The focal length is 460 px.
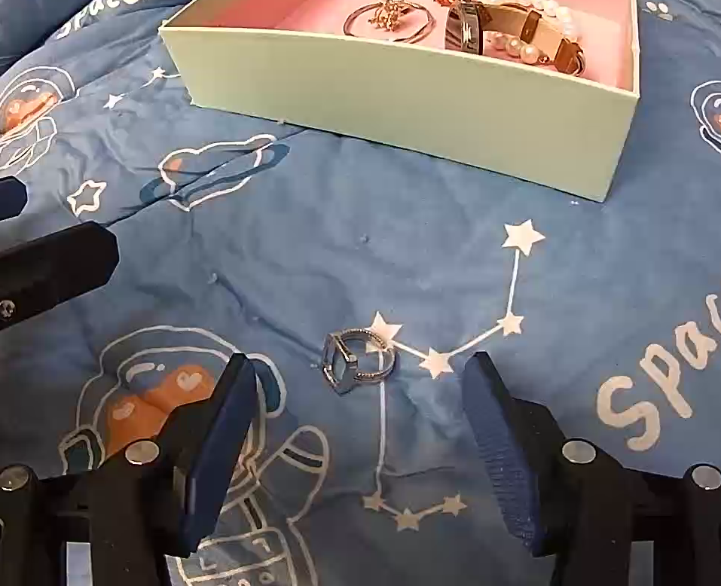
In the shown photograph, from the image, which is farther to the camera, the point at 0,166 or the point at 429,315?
the point at 0,166

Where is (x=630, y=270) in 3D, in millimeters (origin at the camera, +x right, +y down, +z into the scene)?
(87, -5, 131)

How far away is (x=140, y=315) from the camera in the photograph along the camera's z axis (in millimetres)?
150

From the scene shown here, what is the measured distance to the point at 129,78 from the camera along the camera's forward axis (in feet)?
0.749

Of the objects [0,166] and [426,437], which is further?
[0,166]

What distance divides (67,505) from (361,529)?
0.070m

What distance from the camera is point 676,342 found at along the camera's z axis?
116 mm

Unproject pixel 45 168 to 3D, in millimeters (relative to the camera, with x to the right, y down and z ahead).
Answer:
(-167, -61, 197)

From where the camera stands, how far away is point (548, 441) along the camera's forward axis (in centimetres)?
8.3

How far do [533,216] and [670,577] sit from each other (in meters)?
0.121

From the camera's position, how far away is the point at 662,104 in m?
0.166

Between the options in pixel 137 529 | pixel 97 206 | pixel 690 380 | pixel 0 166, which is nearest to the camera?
pixel 137 529

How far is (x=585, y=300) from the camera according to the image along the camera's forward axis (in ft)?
0.427

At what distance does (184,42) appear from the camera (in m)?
0.175

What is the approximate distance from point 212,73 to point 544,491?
20.3 cm

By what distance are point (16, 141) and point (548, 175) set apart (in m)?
0.284

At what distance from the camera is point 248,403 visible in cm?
11.2
